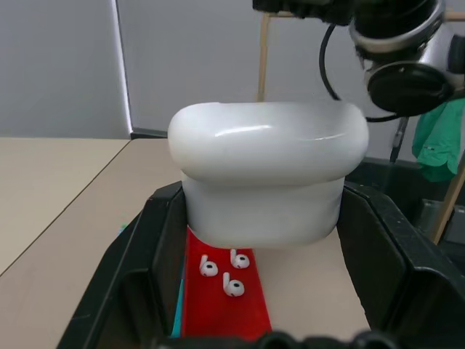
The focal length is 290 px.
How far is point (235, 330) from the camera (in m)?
0.220
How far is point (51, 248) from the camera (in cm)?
32.3
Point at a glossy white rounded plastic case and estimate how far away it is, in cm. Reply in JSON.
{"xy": [265, 166], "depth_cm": 7.2}
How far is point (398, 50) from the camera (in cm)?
21.7
